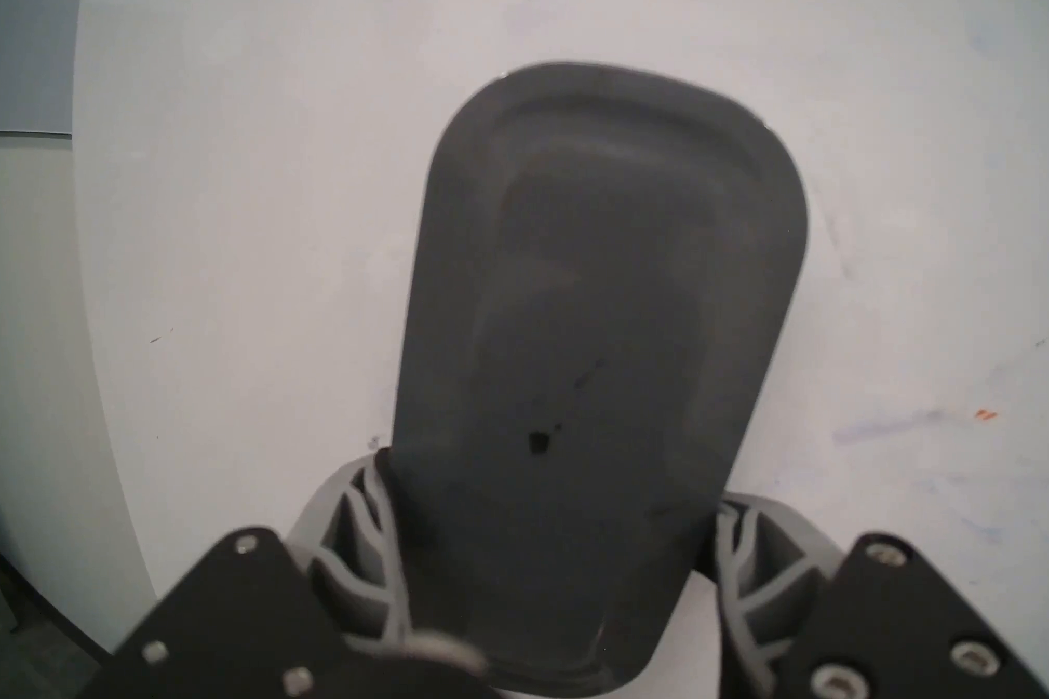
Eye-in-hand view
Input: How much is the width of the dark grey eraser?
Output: Approx. 0.065 metres.
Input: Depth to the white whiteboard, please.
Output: Approx. 0.079 metres.
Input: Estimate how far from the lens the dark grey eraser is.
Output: Approx. 0.086 metres.
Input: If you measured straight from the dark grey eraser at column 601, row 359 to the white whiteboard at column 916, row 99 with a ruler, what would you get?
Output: Approx. 0.071 metres.
